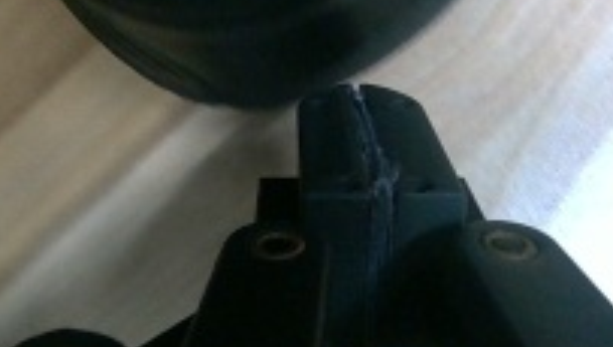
From the camera, how far is the surface at 288,306? Give it in inches. Answer in JSON.
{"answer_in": 2.6}
From the camera, how far is the surface at 406,85? Give it in inches. Answer in JSON.
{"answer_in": 5.1}
From the camera, how far is the surface at 529,31? Give it in inches. Answer in JSON.
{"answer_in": 5.0}
From the camera, how far is the surface at 366,315? Give it in inches. Answer in JSON.
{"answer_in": 3.2}
From the camera, how far is the surface at 394,25? Give it in inches. Answer in JSON.
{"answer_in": 4.0}
